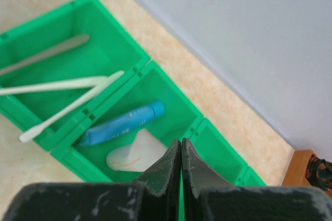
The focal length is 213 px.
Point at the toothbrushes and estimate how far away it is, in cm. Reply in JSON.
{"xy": [52, 86], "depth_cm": 27.1}
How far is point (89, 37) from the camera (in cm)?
34.1
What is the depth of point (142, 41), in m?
0.405
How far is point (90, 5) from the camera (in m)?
0.286
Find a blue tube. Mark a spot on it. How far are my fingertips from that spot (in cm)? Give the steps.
Where the fingertips would meet: pixel (181, 142), depth: about 14.9 cm
Blue tube: pixel (123, 123), depth: about 31.8 cm
Forward = object depth - fingertip depth = 31.8 - 14.9 = 16.9 cm
Right of the fingertips: about -9.2 cm
Down from the fingertips: about -0.5 cm
Straight-line distance = sqrt(forward^2 + right^2 + down^2) = sqrt(16.9^2 + (-9.2)^2 + (-0.5)^2) = 19.2 cm
